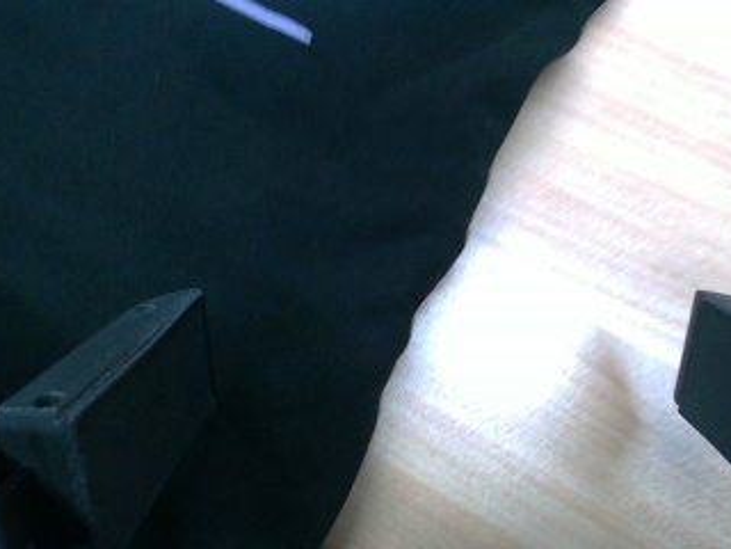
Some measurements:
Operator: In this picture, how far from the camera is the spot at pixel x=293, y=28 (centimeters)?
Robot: 11.8 cm.
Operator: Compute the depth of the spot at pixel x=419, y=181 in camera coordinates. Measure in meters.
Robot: 0.103 m.
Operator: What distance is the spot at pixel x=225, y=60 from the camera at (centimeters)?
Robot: 11.7 cm.
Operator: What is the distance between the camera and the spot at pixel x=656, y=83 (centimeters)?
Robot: 12.7 cm.
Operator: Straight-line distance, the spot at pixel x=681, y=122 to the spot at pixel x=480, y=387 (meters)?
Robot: 0.087 m.
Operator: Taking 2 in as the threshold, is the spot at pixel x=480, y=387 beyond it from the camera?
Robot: Yep.
